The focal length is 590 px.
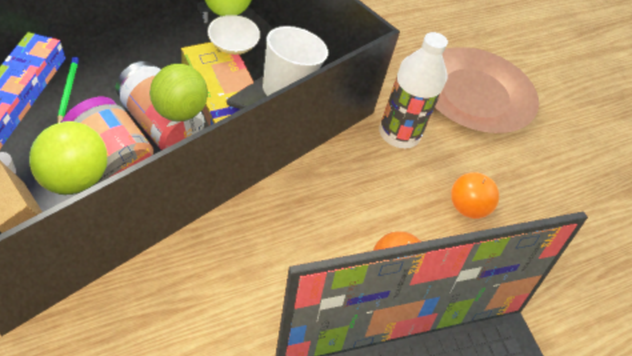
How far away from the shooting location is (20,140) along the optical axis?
81.5 centimetres

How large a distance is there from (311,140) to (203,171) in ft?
0.664

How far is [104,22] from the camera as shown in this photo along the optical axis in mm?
951

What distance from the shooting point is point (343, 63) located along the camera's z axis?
0.766m

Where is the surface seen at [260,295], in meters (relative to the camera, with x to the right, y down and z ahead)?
(-0.069, 0.143, 0.741)

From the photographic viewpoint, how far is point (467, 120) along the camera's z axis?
95.3 cm

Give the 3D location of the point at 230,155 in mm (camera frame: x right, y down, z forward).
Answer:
(-107, -29, 731)

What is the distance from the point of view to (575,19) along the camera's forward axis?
3.873 ft

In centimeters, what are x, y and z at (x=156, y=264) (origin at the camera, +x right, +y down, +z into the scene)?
(-20.0, 10.8, 74.2)

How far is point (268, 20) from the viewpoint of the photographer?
103.5 cm

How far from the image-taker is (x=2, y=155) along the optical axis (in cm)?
76.5

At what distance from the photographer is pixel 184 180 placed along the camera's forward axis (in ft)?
2.292

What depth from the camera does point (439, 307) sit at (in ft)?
2.251

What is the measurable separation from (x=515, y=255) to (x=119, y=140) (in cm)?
46.1
